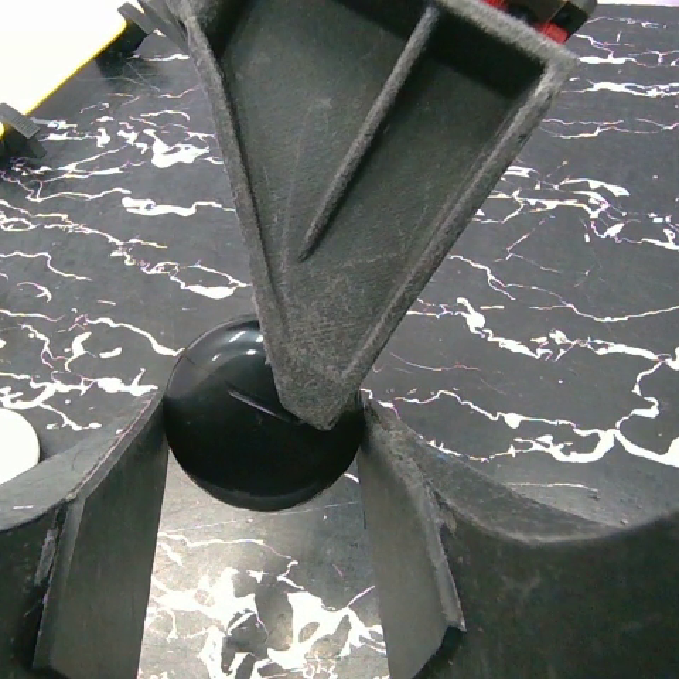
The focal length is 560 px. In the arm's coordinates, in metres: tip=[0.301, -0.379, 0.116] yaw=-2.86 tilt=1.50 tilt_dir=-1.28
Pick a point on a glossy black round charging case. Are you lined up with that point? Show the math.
Glossy black round charging case: at (231, 446)
Spot straight below the gripper: (263, 413)
Gap right in the image ~ -0.005 m
Gap up in the image ~ -0.017 m
Image right, in the arm's axes = (cos(yaw), sin(yaw)) = (cos(-2.86), sin(-2.86)) = (-0.961, -0.278)
Image up, in the arm's axes = (-sin(yaw), cos(yaw)) = (0.278, -0.961)
Move = gap right * image right + gap up * image up = -0.005 * (-0.961, -0.278) + (-0.017) * (0.278, -0.961) = (0.000, 0.018) m
Goal = tip + move = (0.301, -0.379) + (0.000, 0.018) = (0.301, -0.361) m
Length of the move = sqrt(0.000**2 + 0.018**2) = 0.018 m
Lined up (within 0.02 m)? 0.018 < 0.02, so yes
